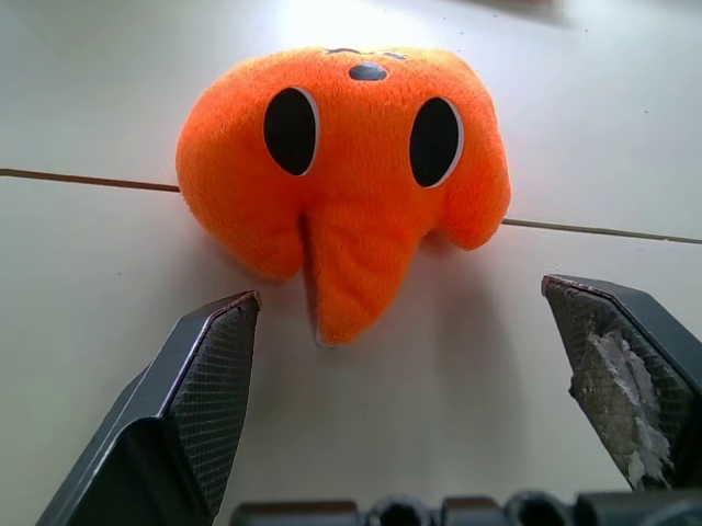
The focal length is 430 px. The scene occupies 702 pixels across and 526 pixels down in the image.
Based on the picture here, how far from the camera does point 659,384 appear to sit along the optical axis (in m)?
0.064

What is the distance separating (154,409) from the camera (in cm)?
6.1

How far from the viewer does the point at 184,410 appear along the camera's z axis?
0.065 meters

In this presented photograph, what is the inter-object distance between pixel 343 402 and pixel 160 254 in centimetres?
6.9

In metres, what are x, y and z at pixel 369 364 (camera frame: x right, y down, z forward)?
(0.007, 0.029, 0.125)

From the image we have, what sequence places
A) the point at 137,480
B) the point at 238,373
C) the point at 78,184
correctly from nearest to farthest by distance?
the point at 137,480, the point at 238,373, the point at 78,184

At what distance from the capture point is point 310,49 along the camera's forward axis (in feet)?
0.365

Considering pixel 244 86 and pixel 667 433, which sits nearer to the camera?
pixel 667 433

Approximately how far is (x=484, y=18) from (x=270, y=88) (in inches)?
8.01

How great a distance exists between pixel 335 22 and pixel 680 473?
22.6 cm

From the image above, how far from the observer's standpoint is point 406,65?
0.109m

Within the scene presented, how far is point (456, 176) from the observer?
0.383ft

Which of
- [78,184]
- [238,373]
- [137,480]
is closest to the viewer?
[137,480]

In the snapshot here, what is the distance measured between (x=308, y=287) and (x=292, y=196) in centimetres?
3.3

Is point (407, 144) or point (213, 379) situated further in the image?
point (407, 144)

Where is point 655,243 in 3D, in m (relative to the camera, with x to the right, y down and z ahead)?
(0.130, -0.009, 0.180)

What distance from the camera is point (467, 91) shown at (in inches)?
4.48

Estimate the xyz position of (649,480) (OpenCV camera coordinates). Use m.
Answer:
(0.047, 0.033, 0.066)

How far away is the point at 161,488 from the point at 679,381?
0.250 ft

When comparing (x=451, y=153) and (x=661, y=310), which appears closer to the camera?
(x=661, y=310)

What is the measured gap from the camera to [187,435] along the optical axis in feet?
0.212

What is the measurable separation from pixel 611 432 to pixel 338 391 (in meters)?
0.065

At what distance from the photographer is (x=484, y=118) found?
11.6 cm
